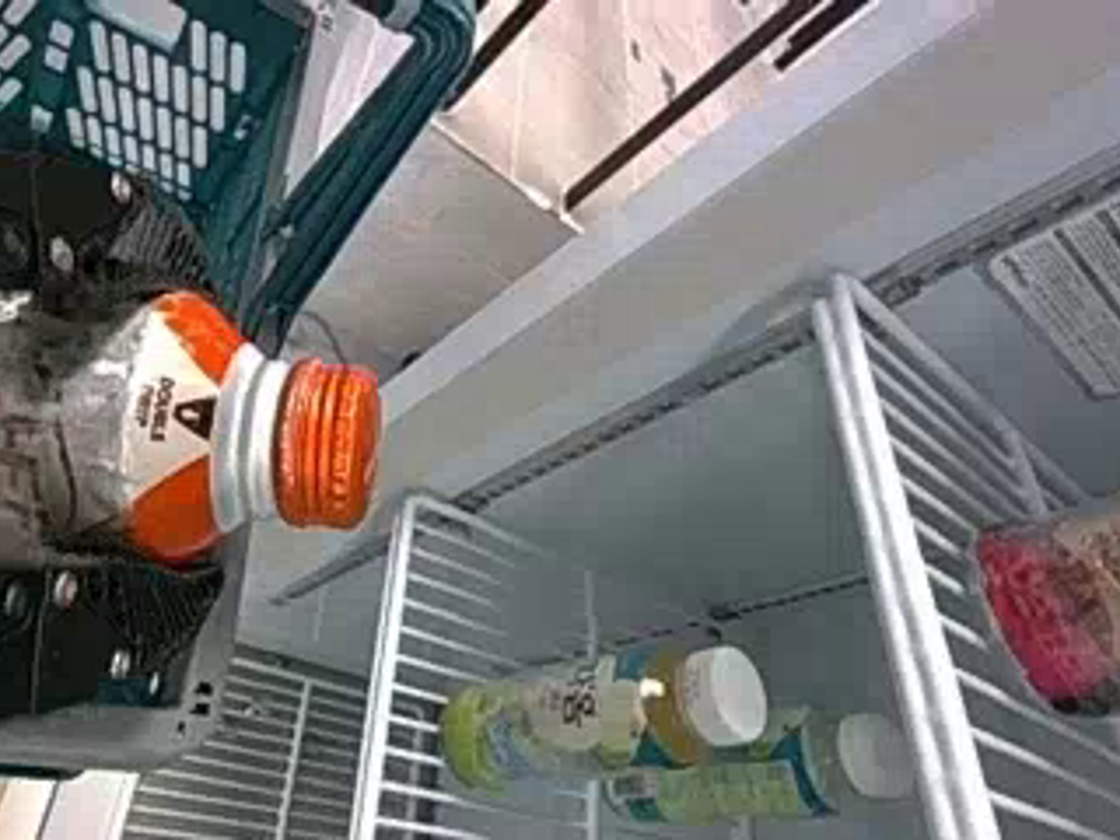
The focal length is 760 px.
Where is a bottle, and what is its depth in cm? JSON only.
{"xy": [29, 446], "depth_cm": 14.8}
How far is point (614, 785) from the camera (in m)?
0.48
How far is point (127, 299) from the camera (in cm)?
15.5
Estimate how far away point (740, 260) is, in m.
0.32
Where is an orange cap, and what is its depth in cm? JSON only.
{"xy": [330, 404], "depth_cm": 16.9}
